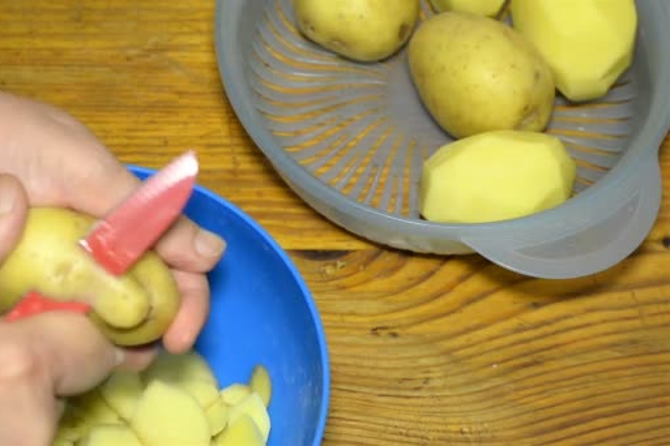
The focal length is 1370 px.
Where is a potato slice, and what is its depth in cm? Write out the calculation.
Position in the image: (180, 368)
Endpoints: (146, 368), (212, 371)
Size in the image = sqrt((212 - 146)^2 + (371 - 368)^2) = 66 px
Real size: about 3.7 cm
Distance = focal length * real size / size in the image = 1370 * 3.7 / 66 = 76.8 cm
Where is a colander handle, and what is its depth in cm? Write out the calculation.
Position in the image: (581, 234)
Endpoints: (500, 265), (660, 202)
Size in the image = sqrt((660 - 500)^2 + (265 - 202)^2) = 172 px
Real size: about 9.5 cm
Distance = focal length * real size / size in the image = 1370 * 9.5 / 172 = 75.7 cm
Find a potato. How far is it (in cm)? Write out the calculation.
Position in the image: (82, 278)
Endpoints: (9, 254), (174, 312)
Size in the image = sqrt((174 - 9)^2 + (312 - 254)^2) = 175 px
Real size: about 8.1 cm
Distance = focal length * real size / size in the image = 1370 * 8.1 / 175 = 63.4 cm
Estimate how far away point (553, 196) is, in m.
0.790
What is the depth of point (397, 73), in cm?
90.8
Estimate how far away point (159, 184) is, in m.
0.613
